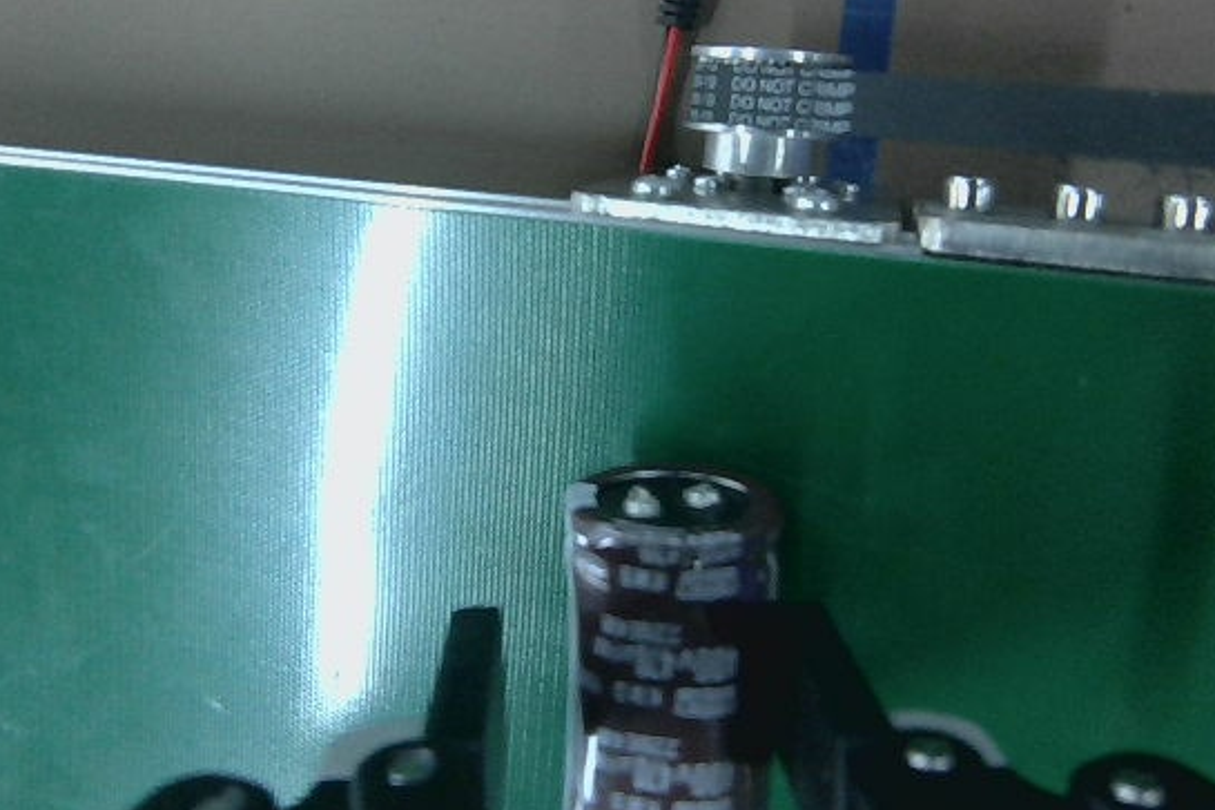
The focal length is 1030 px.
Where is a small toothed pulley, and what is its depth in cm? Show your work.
Pixel: (768, 117)
Endpoints: (765, 177), (774, 50)
Apparent size = √((774 − 765)² + (177 − 50)²) = 127 px
Physical size ≈ 2.1 cm
Distance = focal length × physical size / apparent size = 1030 × 2.1 / 127 = 17.0 cm
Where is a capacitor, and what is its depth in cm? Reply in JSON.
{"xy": [672, 641], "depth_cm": 13.4}
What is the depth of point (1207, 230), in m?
0.14
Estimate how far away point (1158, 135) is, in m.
0.14
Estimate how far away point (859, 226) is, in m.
0.15
